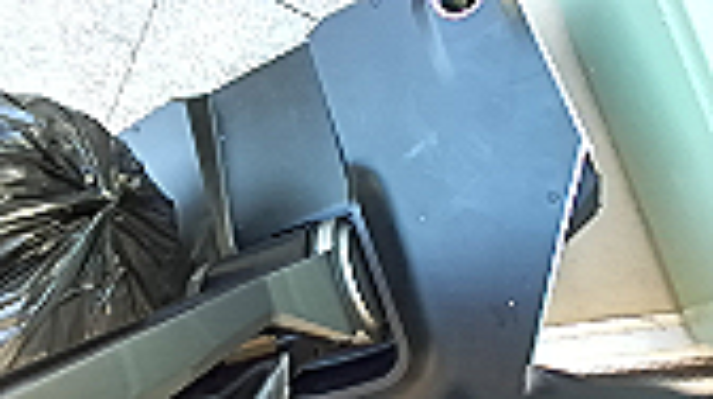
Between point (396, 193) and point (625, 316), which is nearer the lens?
point (396, 193)
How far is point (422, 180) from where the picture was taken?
39.0cm
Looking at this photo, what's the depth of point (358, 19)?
44.7cm
